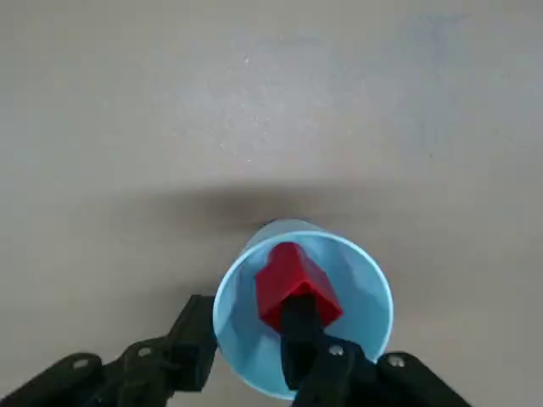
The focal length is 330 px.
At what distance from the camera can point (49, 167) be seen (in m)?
0.201

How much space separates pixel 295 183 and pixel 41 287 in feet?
0.583

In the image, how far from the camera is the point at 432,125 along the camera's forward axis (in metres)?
0.209

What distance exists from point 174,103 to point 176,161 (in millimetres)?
35

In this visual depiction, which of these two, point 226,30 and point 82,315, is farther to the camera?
point 82,315

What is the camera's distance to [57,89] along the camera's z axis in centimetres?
19.5

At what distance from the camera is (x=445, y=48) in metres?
0.203

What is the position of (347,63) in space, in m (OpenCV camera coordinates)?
(0.045, -0.089, 0.201)

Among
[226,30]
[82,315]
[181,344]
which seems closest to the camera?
[181,344]

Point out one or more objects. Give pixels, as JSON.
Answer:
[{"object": "red block", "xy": [292, 281]}, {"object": "blue IKEA cup", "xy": [361, 292]}]

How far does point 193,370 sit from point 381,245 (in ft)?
0.500

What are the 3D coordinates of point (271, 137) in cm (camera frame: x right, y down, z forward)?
(-0.1, -4.3, 20.5)

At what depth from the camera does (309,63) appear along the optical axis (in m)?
0.200

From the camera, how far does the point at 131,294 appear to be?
0.705ft

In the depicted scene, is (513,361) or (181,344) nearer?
(181,344)

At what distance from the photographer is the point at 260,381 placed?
0.466ft

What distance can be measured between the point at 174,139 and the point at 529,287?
262 mm

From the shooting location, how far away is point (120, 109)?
7.80 inches
